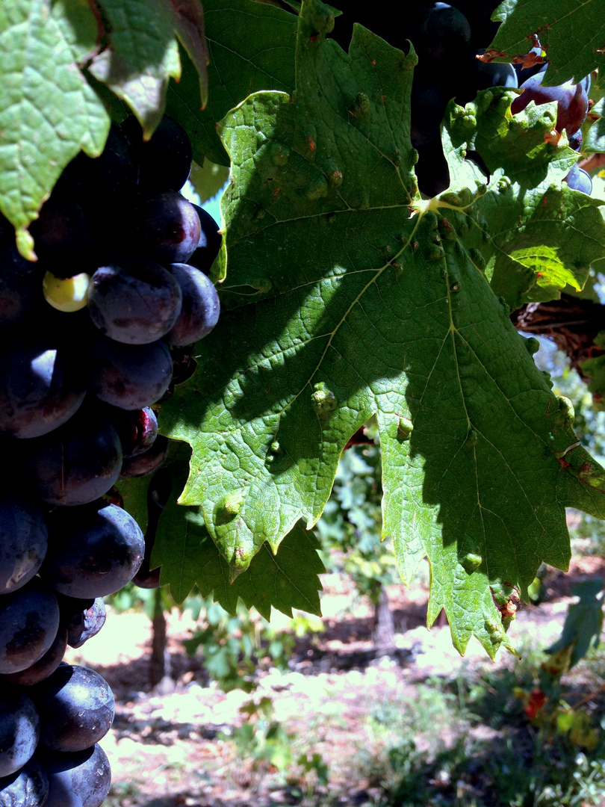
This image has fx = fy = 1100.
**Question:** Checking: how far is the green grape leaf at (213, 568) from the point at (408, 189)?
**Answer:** Approximately 0.101 m

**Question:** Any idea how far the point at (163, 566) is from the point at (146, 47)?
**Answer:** Approximately 0.126 m

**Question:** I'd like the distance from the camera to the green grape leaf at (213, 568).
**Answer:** Approximately 0.267 m

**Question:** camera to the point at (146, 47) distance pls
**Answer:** Approximately 0.182 m

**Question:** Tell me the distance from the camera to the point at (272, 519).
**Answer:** Approximately 0.231 m

